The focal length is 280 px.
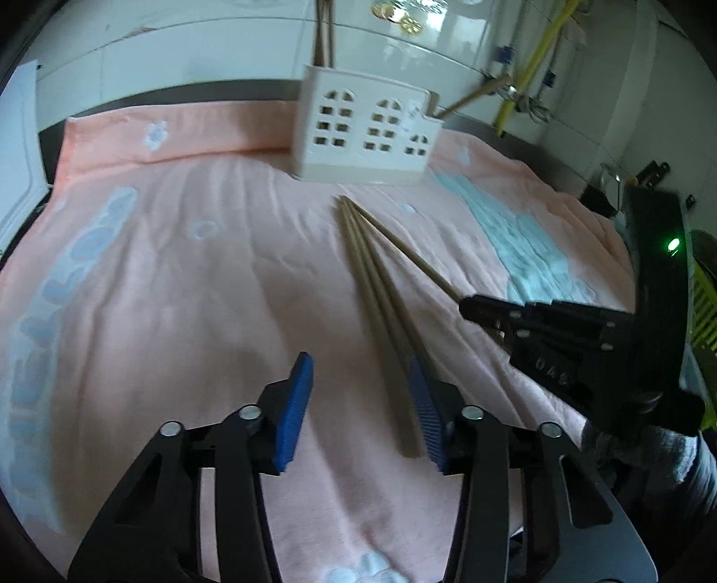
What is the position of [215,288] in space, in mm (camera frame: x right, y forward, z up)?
(-102, 175, 1)

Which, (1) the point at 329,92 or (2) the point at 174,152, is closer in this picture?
(1) the point at 329,92

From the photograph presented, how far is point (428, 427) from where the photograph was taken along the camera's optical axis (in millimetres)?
83

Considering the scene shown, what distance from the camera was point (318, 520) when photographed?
9.5 cm

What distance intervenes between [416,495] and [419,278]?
168 millimetres

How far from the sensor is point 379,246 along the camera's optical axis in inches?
9.75

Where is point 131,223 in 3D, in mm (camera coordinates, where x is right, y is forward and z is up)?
(-232, 200, 67)

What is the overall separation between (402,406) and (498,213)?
0.375 metres

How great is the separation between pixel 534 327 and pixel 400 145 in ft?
0.943

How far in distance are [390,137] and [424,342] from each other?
259mm

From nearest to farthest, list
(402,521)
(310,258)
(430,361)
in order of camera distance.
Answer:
(402,521)
(430,361)
(310,258)

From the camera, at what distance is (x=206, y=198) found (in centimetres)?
24.8

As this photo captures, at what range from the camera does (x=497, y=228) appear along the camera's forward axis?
0.350m

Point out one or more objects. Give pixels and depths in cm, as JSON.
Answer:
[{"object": "loose chopsticks", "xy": [377, 305], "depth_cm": 19.6}, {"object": "holder", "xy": [363, 135], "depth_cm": 29.6}]

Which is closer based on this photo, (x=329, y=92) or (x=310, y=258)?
(x=310, y=258)

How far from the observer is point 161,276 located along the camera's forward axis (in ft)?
0.551

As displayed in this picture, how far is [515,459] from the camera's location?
62 mm

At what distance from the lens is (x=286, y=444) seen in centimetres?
7.1
